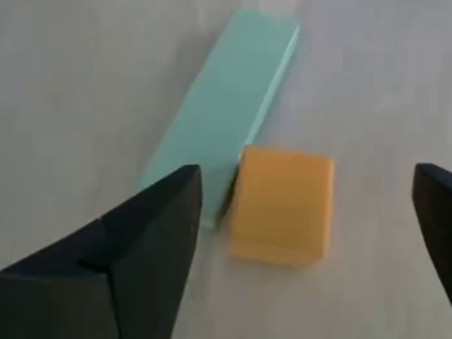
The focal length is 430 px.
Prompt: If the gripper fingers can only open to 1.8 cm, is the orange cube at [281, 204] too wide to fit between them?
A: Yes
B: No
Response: A

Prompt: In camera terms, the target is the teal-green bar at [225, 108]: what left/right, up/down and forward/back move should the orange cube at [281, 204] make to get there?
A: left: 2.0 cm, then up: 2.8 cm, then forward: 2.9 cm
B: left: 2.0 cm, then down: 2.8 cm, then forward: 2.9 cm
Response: A

